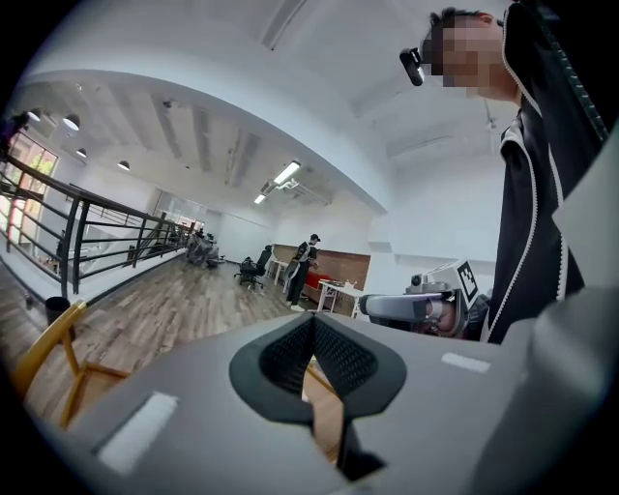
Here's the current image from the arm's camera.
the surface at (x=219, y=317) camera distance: 1.62 m
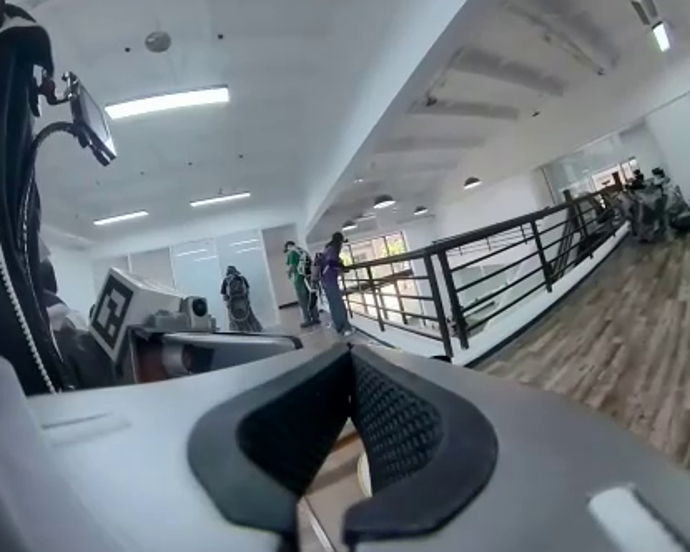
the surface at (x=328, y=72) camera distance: 2.49 m
